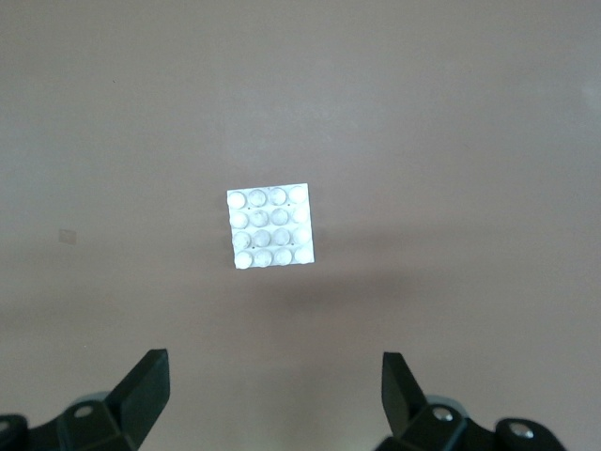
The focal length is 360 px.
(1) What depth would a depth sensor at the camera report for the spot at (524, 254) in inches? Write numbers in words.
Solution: Twenty-three inches
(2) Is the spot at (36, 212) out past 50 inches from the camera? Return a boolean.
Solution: False
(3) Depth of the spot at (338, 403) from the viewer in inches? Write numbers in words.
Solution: Twenty-five inches
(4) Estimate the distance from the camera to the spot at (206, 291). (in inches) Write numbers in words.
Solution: Twenty-four inches
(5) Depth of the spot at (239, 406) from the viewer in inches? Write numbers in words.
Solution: Twenty-five inches
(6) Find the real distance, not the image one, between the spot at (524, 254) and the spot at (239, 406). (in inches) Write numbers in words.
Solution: Twenty-one inches
